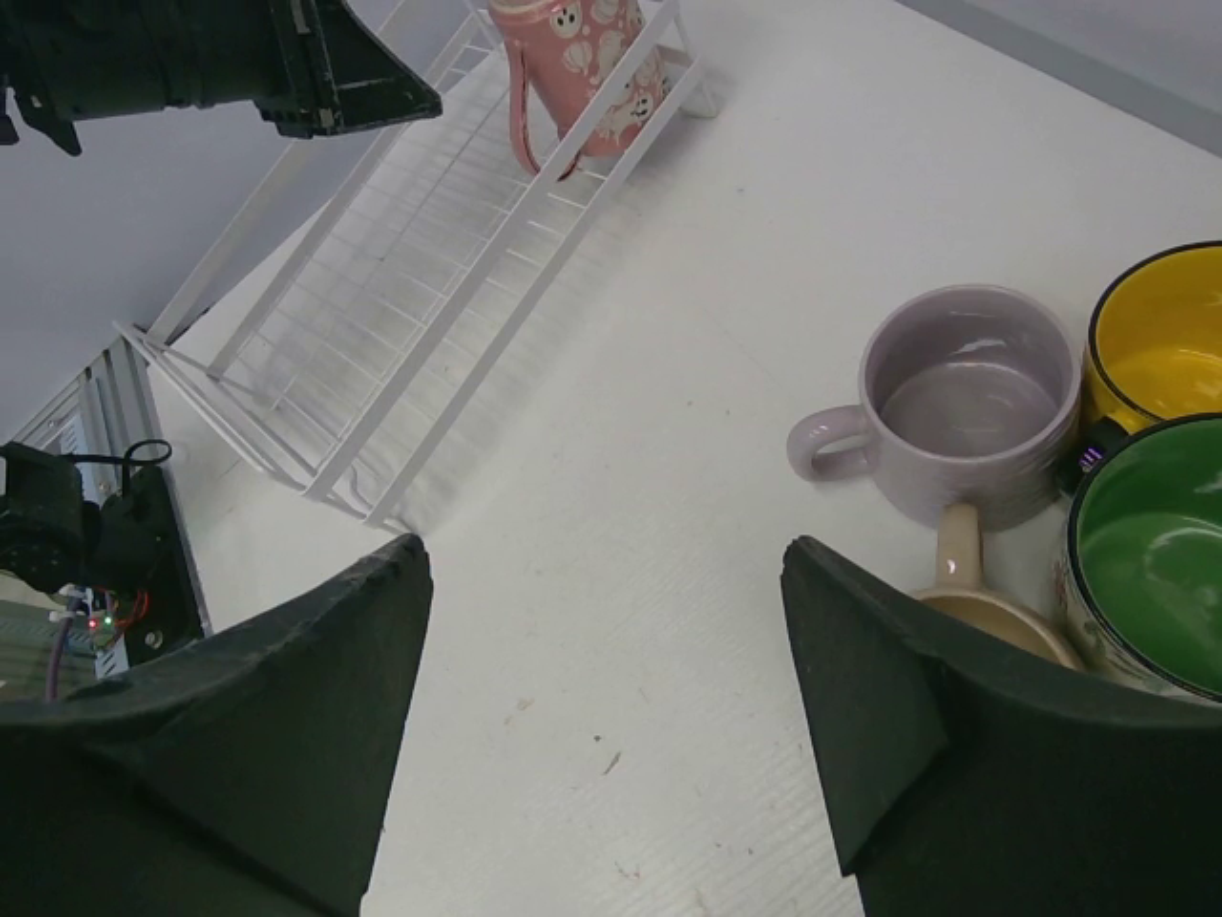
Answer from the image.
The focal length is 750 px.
If the yellow mug located at (1152,362) and the beige mug located at (961,597) were packed in a box in reverse order from how the photo shows them, which side would the beige mug located at (961,597) be on, left or right?
=> Right
Panning a tight window horizontally from the beige mug located at (961,597) toward the yellow mug located at (1152,362): is that a pan to the right or left?
=> Right
Is the lilac mug located at (969,381) less or more of a hazard to an arm working on the left side of the view than to one on the right?
=> Less
If the image were flipped only top to bottom, which side of the pink mug located at (562,42) would the lilac mug located at (969,381) be on, left or right?
=> Right
To set a cup down right next to the green mug located at (1138,564), which side of the image should it go on, left or right?
=> Right
